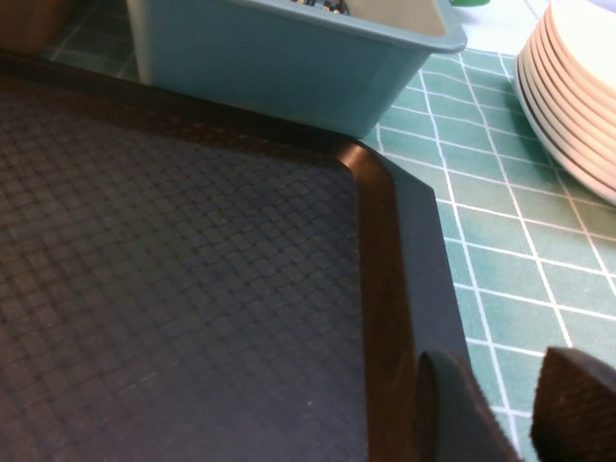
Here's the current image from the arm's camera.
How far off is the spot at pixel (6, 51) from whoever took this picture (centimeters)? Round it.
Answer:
roughly 37 centimetres
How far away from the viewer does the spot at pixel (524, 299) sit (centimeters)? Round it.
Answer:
roughly 34 centimetres
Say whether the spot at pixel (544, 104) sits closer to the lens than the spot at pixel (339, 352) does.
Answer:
no
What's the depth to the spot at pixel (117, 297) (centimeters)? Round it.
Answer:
roughly 25 centimetres
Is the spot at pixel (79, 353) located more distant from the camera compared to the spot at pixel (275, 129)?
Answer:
no
